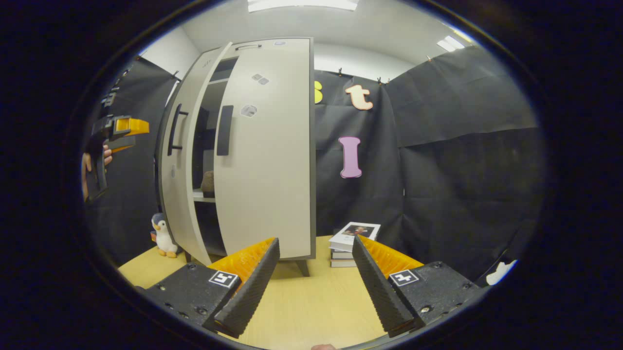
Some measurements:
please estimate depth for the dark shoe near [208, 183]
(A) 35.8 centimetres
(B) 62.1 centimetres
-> (A) 35.8 centimetres
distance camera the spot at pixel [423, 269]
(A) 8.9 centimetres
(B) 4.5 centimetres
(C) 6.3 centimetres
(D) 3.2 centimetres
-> (C) 6.3 centimetres
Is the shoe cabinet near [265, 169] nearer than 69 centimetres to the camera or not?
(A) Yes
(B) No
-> (A) Yes
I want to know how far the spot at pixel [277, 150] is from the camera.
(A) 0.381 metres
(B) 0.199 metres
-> (A) 0.381 metres
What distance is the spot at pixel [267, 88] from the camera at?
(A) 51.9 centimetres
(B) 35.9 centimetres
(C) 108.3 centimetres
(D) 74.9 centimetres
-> (B) 35.9 centimetres
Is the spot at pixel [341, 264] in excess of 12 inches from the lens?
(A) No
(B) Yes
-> (B) Yes
